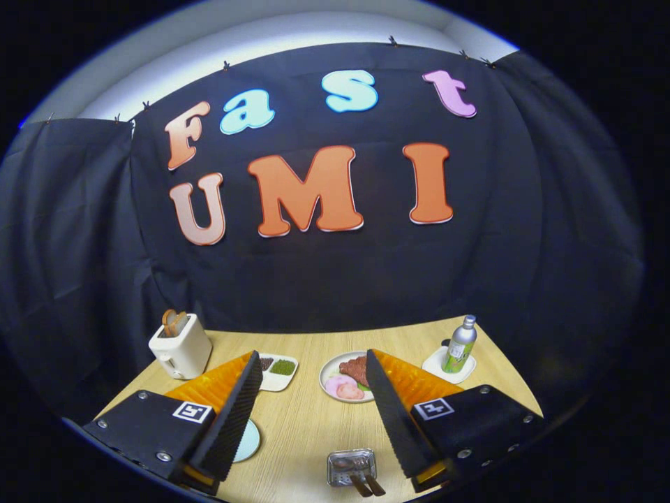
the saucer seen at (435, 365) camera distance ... 50.3 cm
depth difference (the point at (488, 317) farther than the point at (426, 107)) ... 21.9 cm
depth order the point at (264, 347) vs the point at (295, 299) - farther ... the point at (295, 299)
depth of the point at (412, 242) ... 71.5 cm
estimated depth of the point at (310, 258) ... 77.7 cm
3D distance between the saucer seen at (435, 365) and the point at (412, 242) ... 43.3 cm
